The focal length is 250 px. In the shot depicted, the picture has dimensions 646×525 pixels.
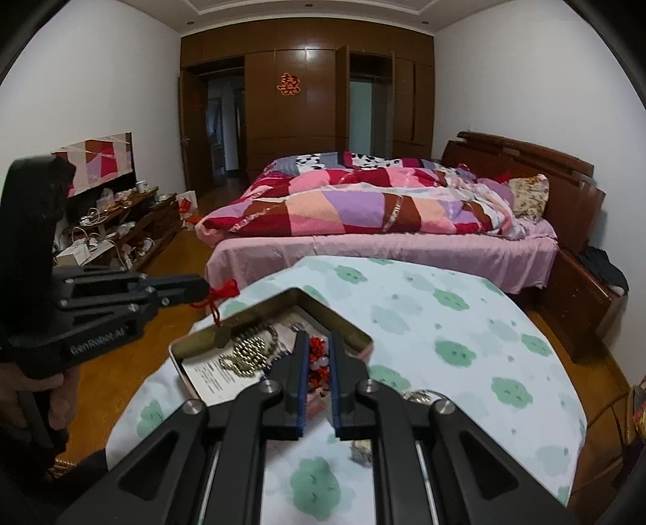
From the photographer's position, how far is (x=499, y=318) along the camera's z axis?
0.33 meters

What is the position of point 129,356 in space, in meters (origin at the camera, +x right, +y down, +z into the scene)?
(-0.955, 0.416, 0.958)

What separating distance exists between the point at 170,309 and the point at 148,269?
0.60 m

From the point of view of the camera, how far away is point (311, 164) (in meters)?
1.66

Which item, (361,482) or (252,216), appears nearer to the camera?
(361,482)

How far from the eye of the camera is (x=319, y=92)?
2.57 metres

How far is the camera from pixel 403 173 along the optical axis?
1257 millimetres

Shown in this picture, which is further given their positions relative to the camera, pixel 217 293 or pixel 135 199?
pixel 135 199

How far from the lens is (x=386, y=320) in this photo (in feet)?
1.18

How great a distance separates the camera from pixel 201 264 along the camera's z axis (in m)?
1.72

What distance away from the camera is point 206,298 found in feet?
0.58

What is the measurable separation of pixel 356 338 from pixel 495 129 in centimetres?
271.3

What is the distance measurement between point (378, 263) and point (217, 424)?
45.7cm

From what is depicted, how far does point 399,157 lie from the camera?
3012 millimetres

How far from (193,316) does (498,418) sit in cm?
138.3

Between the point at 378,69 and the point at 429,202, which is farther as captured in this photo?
the point at 378,69

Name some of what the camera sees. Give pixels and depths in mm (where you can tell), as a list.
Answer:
- patchwork quilt [363, 206]: 967 mm
- cluttered low shelf [121, 230]: 1286 mm
- round table [443, 335]: 324 mm
- red knotted cord [222, 292]
- open metal tin [194, 343]: 264 mm

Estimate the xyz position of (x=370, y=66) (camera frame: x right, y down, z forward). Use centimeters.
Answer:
(78.5, -301.1, 253.7)
